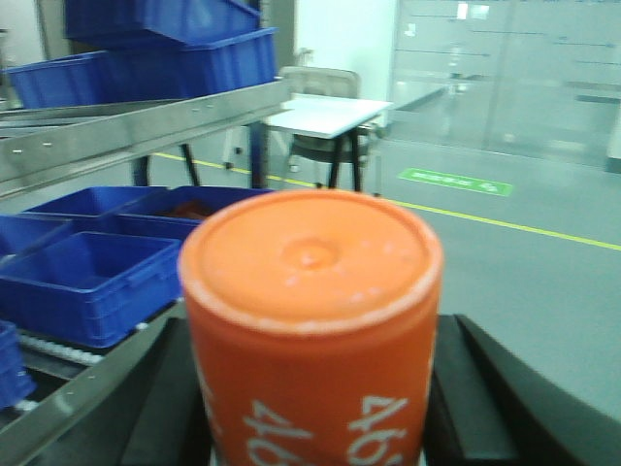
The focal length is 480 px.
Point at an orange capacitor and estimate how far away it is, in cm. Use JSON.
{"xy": [310, 329], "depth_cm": 6.9}
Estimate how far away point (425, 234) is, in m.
0.089
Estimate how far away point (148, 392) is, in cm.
8.7
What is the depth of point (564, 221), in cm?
374.6
